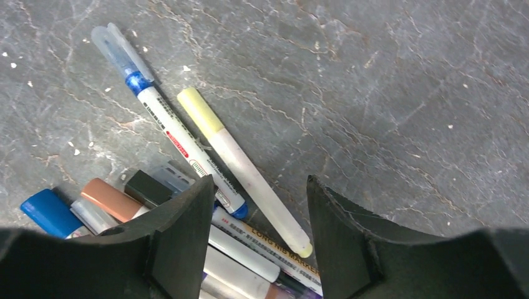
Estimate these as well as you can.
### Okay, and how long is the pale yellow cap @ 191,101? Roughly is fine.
3 cm.

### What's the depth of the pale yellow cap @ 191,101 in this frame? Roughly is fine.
15 cm.

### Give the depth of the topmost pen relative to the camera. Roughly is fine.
15 cm.

